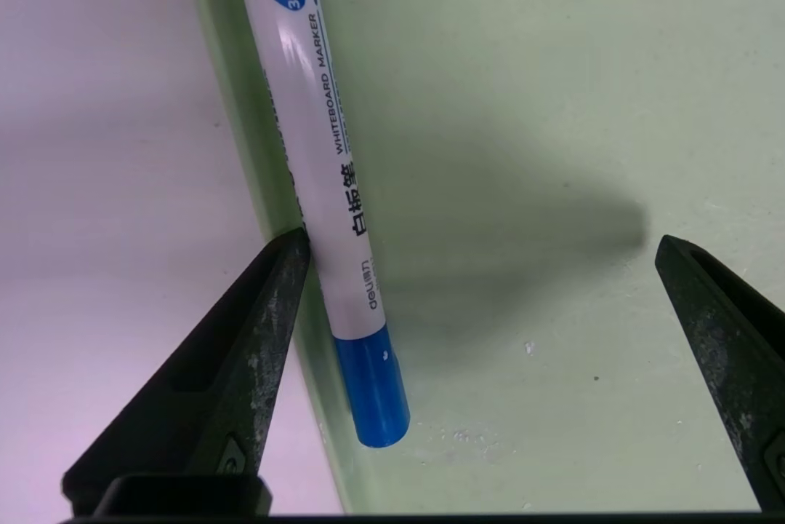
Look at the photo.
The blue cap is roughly 1.6 cm across.
